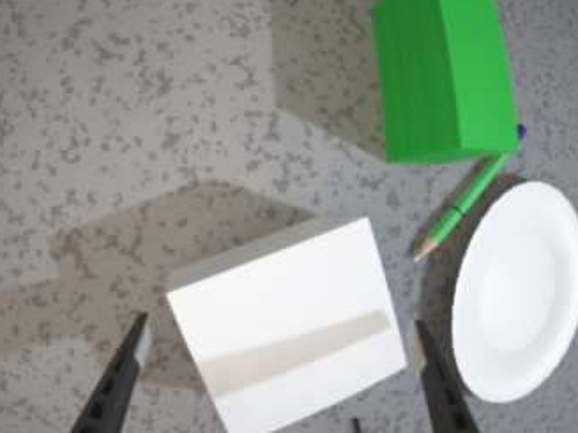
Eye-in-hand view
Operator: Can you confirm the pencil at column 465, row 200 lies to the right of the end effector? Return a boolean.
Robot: True
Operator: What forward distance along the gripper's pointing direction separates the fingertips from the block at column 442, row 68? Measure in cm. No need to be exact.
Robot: About 6 centimetres
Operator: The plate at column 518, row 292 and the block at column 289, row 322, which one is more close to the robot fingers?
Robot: The block
